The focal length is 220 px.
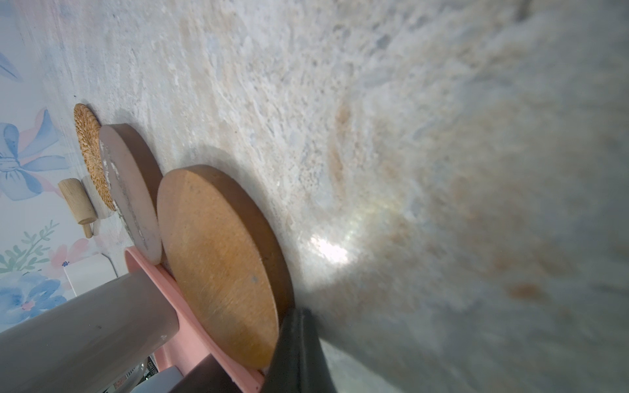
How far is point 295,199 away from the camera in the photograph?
0.261 feet

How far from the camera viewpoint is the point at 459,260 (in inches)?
2.03

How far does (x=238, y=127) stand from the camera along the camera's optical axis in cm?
8.9

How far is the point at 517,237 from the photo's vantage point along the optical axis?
0.144 feet

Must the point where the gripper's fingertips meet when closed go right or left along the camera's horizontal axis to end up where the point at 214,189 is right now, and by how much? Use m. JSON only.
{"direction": "left", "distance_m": 0.034}

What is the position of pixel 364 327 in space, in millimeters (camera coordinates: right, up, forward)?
(23, -42, 75)

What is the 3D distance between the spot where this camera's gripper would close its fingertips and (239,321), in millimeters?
34

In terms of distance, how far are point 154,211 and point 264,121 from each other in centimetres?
11.1

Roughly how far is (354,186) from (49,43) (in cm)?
37.9

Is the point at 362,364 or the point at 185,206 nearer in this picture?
the point at 362,364

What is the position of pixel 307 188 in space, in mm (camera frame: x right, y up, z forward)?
(3, 2, 75)

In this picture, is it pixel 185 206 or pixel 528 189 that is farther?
pixel 185 206

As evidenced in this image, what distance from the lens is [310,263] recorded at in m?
0.083

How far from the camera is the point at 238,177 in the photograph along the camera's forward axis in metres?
0.098

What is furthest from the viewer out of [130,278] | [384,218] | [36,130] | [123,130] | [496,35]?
[36,130]

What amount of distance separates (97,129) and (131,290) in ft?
0.469

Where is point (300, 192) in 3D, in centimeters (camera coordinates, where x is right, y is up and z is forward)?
(0.1, 0.1, 7.7)

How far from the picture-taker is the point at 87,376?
0.165 meters

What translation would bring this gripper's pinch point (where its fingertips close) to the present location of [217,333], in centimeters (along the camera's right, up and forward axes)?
(-4.8, -2.8, 4.1)

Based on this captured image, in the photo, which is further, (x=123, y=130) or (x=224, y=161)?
(x=123, y=130)

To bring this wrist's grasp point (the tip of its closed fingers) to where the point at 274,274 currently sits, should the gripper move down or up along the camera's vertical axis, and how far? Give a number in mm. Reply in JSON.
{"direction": "up", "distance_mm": 21}

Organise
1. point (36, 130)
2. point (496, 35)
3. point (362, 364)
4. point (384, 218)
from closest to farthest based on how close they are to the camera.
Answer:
point (496, 35), point (384, 218), point (362, 364), point (36, 130)

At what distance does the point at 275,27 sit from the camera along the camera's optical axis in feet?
0.217

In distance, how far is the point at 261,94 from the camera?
0.251 ft

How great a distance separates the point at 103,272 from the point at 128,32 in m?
0.466

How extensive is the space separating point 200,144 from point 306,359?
0.096 metres

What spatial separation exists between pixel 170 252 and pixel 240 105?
0.111 m
